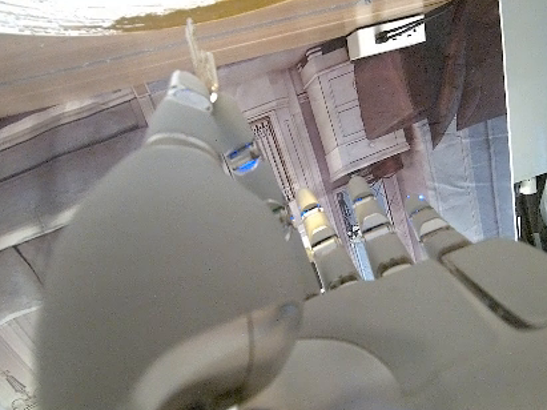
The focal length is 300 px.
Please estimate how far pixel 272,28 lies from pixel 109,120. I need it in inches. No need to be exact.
16 inches.

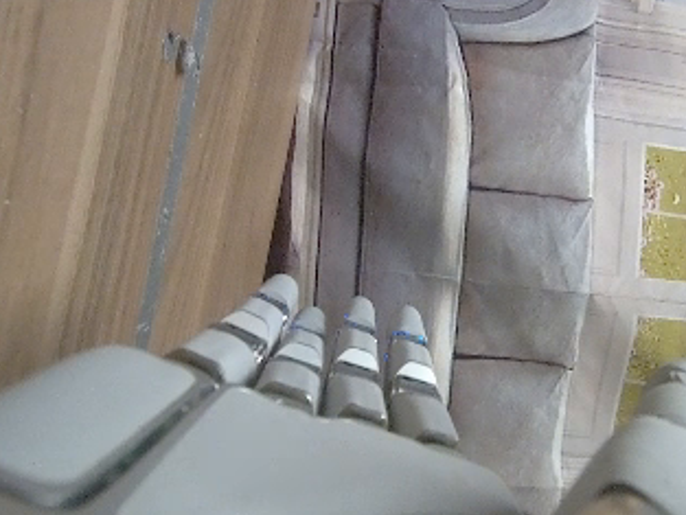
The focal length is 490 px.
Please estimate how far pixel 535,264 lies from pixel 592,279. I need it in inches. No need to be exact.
3 inches.

